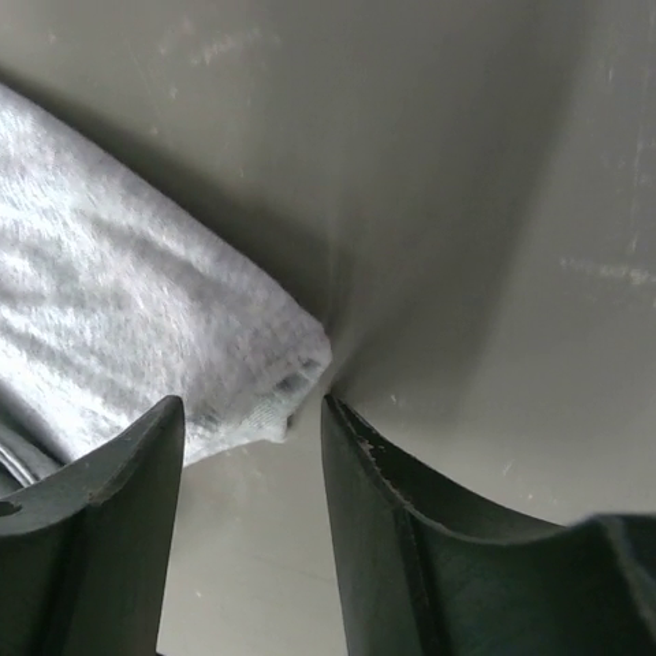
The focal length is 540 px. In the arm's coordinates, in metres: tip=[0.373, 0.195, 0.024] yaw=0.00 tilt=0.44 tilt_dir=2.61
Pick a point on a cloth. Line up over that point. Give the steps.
Cloth: pixel (23, 294)
Spot straight below the gripper: (251, 405)
Error right in the picture ≈ -0.072 m
Error up in the picture ≈ 0.019 m
Picture right, in the arm's axes = (cos(yaw), sin(yaw)) = (cos(0.00), sin(0.00)) = (1.000, 0.000)
Picture up, in the arm's axes = (-sin(yaw), cos(yaw)) = (0.000, 1.000)
Move = error right × picture right + error up × picture up = -0.072 × (1.000, 0.000) + 0.019 × (0.000, 1.000) = (-0.072, 0.019) m
New position = tip + move = (0.373, 0.195) + (-0.072, 0.019) = (0.301, 0.214) m
Length of the move = √((-0.072)² + 0.019²) = 0.074 m
Already lined up (within 0.02 m)? 0.074 ≥ 0.02, so no
